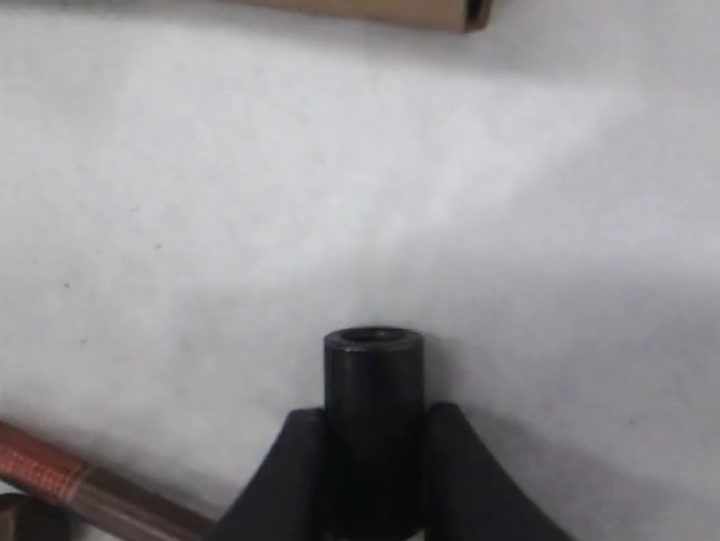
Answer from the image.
Pixel [332, 177] — depth?
1. 19cm 2. 12cm 3. 31cm
2
Tell me how far into the scene the black cylindrical sleeve at [374, 394] sits, measured from the camera.
1. 2cm 2. 11cm 3. 5cm 4. 22cm
2
How far does the camera sit from pixel [19, 121]?
1. 19cm 2. 13cm
2
What's the depth to pixel [314, 228]?
1. 6cm 2. 12cm 3. 3cm
2
Guess how far pixel [407, 48] is from the lens.
1. 7cm 2. 20cm 3. 4cm 4. 12cm
4
